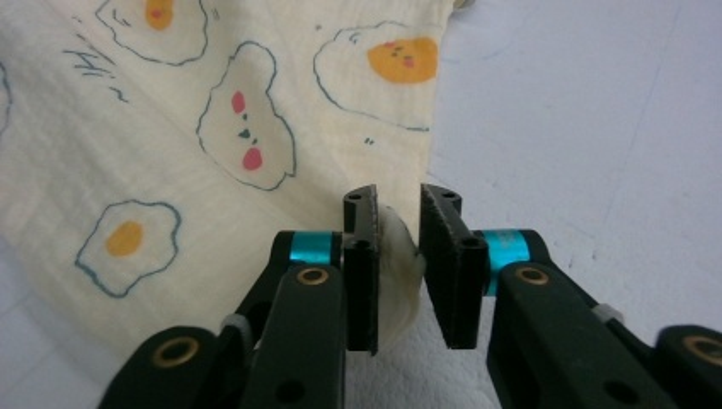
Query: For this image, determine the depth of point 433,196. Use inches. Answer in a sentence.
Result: In camera coordinates, point 433,196 has a depth of 3.5 inches.
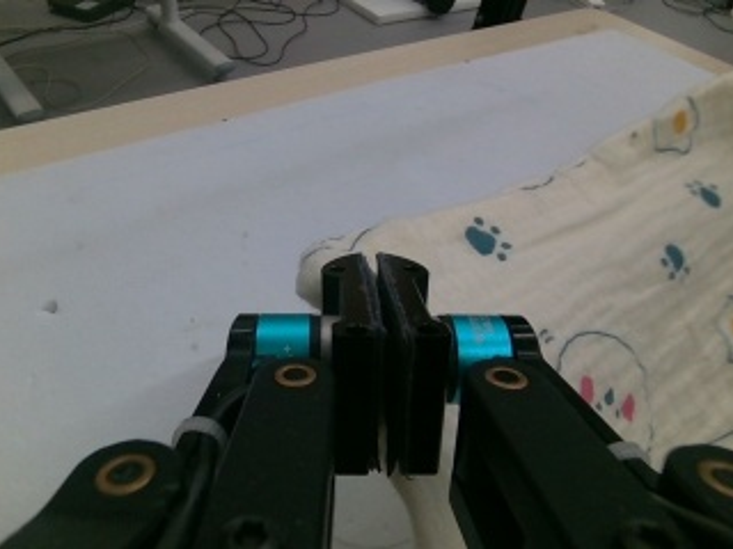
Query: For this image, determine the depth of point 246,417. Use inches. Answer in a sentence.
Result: In camera coordinates, point 246,417 has a depth of 2.4 inches.
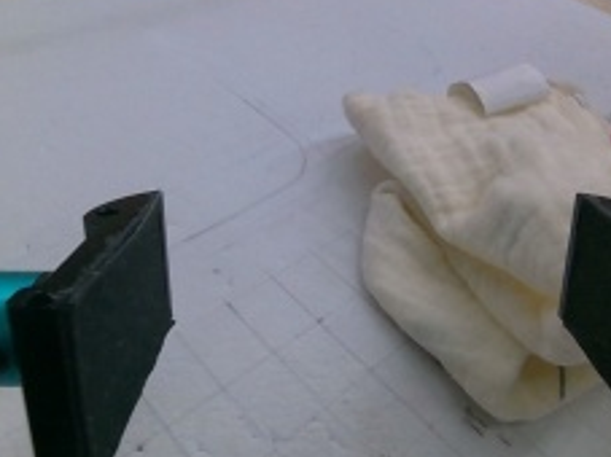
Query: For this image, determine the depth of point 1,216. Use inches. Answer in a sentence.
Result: In camera coordinates, point 1,216 has a depth of 8.3 inches.
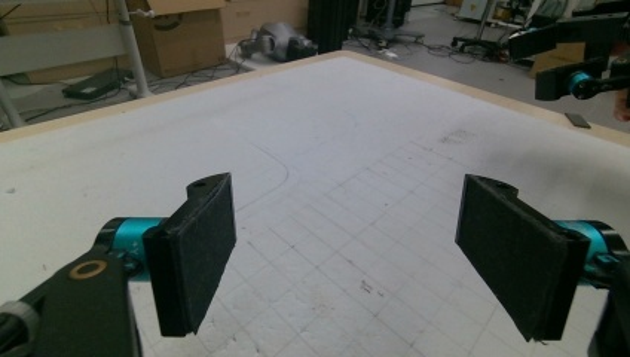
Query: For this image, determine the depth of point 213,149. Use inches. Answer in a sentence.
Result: In camera coordinates, point 213,149 has a depth of 12.6 inches.
